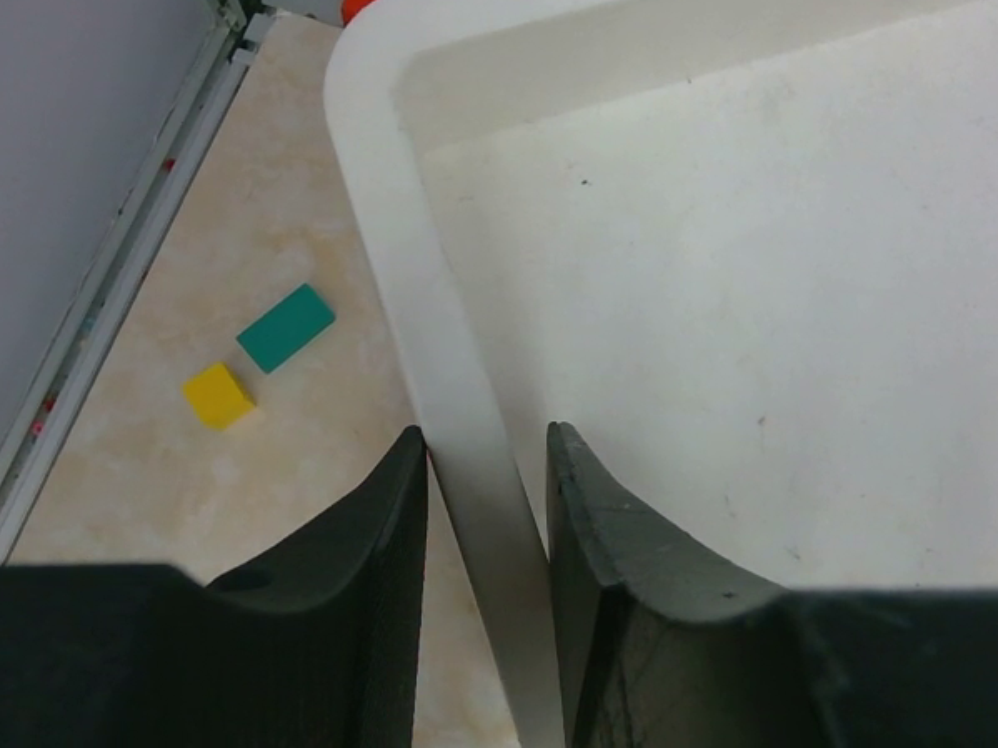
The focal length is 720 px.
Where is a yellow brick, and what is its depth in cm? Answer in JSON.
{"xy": [217, 397], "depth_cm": 37.7}
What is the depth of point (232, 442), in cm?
39.4
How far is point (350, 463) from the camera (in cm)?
39.3
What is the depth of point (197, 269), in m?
0.418
